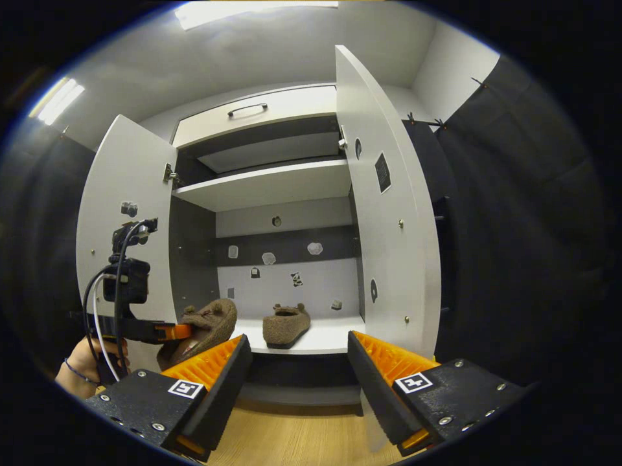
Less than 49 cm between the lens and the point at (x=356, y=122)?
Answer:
yes
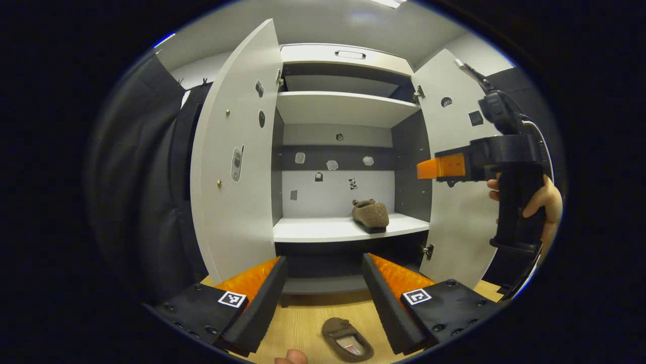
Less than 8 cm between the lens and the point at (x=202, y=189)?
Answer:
no
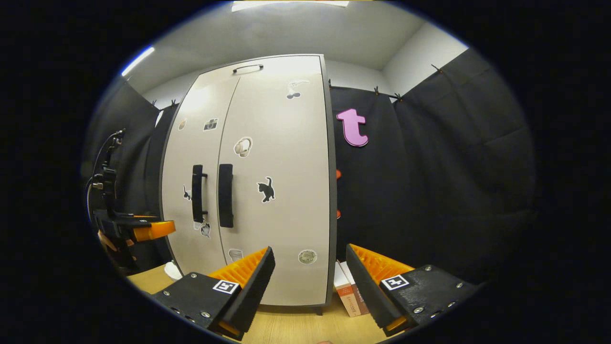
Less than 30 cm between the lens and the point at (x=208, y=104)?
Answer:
no
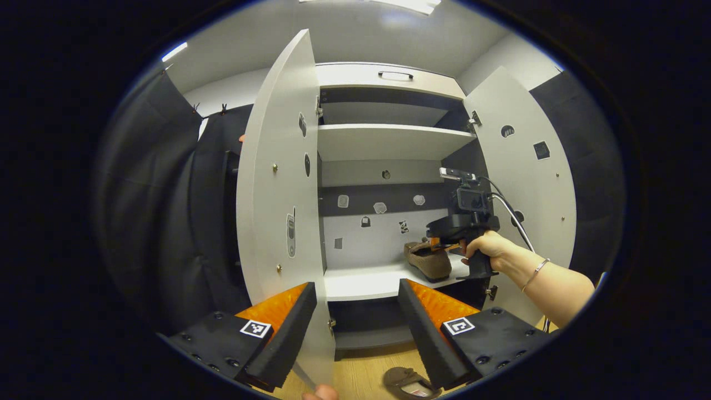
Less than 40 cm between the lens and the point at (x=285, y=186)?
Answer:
yes
